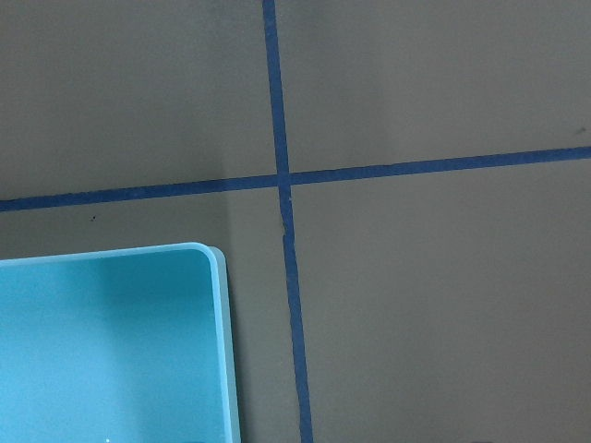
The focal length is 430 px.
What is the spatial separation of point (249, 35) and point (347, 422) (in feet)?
1.100

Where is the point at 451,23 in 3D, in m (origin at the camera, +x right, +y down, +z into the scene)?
(0.130, -0.166, 0.359)

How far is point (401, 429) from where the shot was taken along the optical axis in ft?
1.190

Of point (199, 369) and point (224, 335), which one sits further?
point (199, 369)

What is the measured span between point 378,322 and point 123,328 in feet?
0.697

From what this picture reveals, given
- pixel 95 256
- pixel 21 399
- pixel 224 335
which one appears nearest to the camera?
pixel 95 256

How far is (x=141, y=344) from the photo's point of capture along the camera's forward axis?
0.353m

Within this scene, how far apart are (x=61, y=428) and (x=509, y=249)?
404 millimetres

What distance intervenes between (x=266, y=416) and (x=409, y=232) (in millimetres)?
197

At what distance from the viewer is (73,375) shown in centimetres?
35.2

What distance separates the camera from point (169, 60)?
0.354m

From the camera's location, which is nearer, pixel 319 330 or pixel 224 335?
pixel 224 335

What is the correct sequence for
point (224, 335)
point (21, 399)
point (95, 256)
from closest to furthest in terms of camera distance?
point (95, 256)
point (224, 335)
point (21, 399)

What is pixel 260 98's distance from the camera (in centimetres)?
35.6

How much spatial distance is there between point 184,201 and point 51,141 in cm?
12.0

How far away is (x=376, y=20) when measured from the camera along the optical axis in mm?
358

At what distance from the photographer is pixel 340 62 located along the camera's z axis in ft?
1.173

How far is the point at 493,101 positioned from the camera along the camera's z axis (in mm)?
361

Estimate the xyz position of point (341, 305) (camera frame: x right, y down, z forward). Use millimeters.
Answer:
(38, 72, 360)

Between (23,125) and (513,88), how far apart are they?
16.17 inches

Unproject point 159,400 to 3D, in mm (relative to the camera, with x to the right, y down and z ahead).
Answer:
(-114, 149, 354)

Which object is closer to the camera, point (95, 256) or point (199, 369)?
point (95, 256)

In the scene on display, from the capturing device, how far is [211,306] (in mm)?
355
